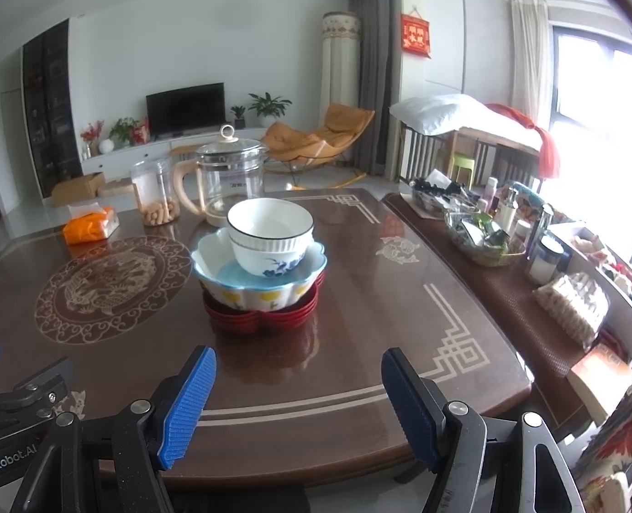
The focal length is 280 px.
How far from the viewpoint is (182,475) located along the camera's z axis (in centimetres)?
18.6

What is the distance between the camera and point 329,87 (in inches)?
96.88

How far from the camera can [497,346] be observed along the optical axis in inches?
13.38

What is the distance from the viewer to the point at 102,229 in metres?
0.54

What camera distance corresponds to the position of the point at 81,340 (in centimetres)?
30.1

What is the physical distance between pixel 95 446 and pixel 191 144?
300.7 cm

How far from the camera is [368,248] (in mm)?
547

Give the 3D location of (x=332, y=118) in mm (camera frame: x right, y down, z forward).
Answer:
(162, -1242, 2320)

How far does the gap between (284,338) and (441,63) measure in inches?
110.31

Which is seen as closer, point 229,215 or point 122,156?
point 229,215

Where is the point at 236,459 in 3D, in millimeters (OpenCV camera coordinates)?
(-73, 194, 211)

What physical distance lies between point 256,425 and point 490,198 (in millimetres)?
1017

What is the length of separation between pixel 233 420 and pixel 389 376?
21.8cm

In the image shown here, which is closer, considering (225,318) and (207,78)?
(225,318)

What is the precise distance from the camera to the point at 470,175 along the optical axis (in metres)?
1.97

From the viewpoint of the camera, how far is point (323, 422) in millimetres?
255

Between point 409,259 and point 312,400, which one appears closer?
point 312,400

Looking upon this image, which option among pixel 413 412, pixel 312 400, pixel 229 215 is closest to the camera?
pixel 413 412

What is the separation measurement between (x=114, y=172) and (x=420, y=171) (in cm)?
304.5

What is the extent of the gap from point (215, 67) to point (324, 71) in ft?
3.63

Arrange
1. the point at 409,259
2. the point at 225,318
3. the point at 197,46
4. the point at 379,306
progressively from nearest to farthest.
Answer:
1. the point at 225,318
2. the point at 379,306
3. the point at 409,259
4. the point at 197,46

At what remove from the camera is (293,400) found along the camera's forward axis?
10.83 inches

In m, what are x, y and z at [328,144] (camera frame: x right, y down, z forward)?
(0.094, -0.794, 1.887)
